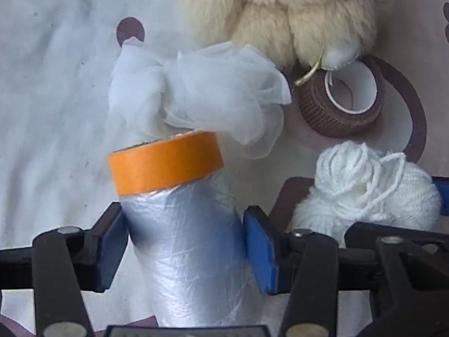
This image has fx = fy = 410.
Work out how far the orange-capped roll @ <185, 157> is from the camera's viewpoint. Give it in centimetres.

Maybe 13.9 cm.

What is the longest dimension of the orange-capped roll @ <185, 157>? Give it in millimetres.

About 39 mm, I think.

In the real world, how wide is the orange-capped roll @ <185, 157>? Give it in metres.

Best guess: 0.016 m.

